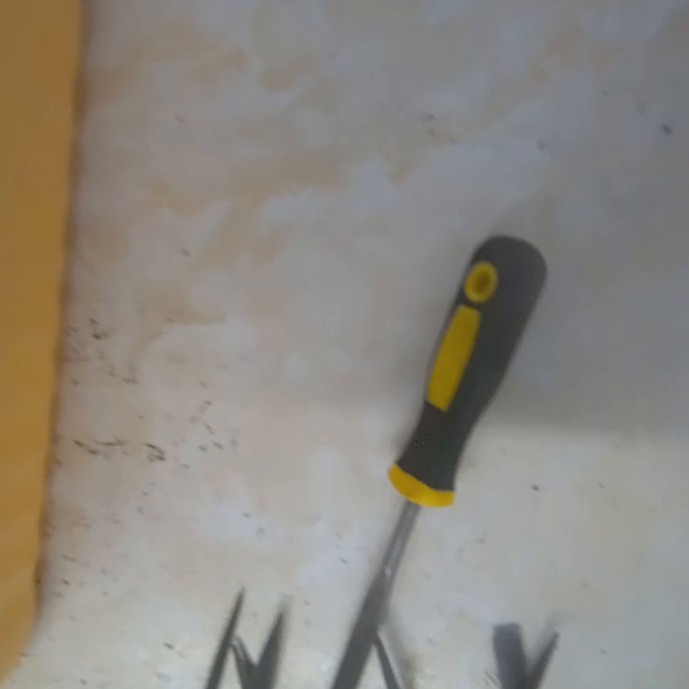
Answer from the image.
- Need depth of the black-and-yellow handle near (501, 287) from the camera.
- About 13.5 cm.
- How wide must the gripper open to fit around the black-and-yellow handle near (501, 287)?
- The black-and-yellow handle near (501, 287): about 1.7 cm.
